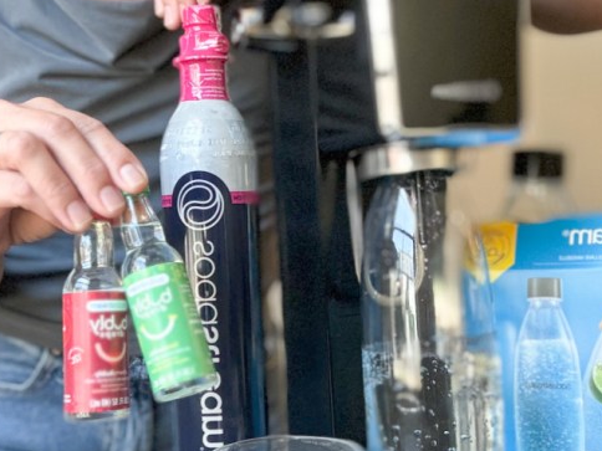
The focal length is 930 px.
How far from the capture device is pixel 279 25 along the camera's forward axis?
0.65m

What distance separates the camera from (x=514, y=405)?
26.8 inches

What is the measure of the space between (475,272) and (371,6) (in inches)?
8.6

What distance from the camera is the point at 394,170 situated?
0.60 m

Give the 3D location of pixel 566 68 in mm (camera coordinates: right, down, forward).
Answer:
(652, -384, 2319)

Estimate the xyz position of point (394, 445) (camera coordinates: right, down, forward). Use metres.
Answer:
(0.06, 0.15, 0.62)

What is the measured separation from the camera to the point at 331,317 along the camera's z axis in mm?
643

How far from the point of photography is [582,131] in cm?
235

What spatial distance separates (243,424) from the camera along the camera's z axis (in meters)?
0.58

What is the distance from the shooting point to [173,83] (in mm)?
852

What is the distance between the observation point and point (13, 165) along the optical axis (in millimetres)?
536

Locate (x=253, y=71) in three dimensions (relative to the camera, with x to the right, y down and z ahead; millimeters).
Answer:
(-43, -139, 851)

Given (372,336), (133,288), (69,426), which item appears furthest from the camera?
(69,426)

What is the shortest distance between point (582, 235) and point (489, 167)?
1.52 metres

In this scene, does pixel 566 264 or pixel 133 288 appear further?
pixel 566 264

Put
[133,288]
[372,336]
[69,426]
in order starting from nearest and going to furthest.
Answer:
1. [133,288]
2. [372,336]
3. [69,426]

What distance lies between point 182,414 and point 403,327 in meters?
0.15

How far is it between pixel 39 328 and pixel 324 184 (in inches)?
13.3

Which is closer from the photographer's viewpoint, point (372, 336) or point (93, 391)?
point (93, 391)

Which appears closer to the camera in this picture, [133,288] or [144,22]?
[133,288]

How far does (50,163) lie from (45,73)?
0.32m

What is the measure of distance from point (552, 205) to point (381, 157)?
45 centimetres

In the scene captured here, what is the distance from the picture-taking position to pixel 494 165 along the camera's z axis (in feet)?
7.19
